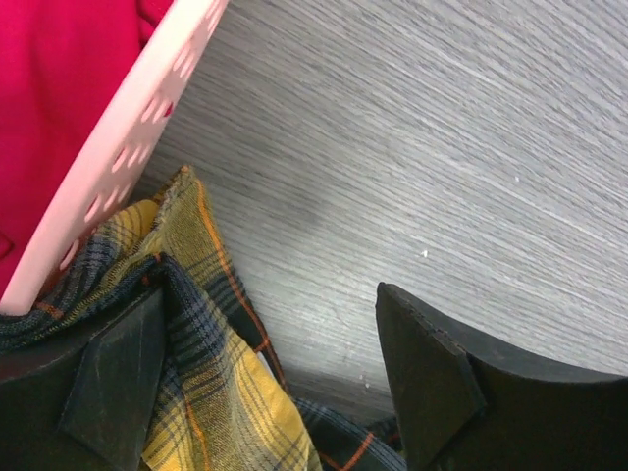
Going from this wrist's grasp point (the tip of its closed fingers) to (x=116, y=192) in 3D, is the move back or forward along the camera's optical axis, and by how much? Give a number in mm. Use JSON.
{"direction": "back", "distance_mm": 30}

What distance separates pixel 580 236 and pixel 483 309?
5.9cm

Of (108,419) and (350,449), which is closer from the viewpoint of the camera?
(108,419)

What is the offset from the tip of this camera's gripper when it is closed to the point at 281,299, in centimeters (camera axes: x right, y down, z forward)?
(0.0, 0.9, 3.8)

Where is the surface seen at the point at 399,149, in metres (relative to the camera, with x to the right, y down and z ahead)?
(0.035, -0.036, 0.179)

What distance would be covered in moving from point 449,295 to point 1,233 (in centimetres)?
19.0

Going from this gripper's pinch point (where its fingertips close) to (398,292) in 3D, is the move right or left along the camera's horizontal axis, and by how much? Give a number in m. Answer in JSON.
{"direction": "right", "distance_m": 0.040}

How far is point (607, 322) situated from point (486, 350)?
0.653 ft

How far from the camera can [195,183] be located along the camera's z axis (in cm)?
15.6

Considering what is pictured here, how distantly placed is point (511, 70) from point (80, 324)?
0.184 m

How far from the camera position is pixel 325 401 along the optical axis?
8.25 inches

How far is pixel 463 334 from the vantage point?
0.098 m

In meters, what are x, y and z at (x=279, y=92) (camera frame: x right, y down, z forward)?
(-0.013, -0.054, 0.160)

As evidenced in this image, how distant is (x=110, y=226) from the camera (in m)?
0.119

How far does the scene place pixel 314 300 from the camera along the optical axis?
191mm

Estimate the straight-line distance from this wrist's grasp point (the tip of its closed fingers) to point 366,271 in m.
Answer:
0.058

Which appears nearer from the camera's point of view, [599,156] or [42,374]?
[42,374]

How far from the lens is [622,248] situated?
22.6cm

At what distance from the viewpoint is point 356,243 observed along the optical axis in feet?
0.615

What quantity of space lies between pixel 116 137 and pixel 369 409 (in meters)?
0.185

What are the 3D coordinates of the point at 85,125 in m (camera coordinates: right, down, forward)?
(-0.079, -0.038, 0.141)

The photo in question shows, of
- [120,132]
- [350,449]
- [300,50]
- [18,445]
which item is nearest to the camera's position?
[18,445]

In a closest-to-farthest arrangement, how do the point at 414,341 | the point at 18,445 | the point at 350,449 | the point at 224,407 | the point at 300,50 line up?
the point at 18,445 < the point at 414,341 < the point at 224,407 < the point at 300,50 < the point at 350,449

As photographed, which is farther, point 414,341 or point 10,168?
point 10,168

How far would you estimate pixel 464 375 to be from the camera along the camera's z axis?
0.263ft

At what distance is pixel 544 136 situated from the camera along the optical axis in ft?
0.640

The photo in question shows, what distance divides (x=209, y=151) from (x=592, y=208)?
18.2cm
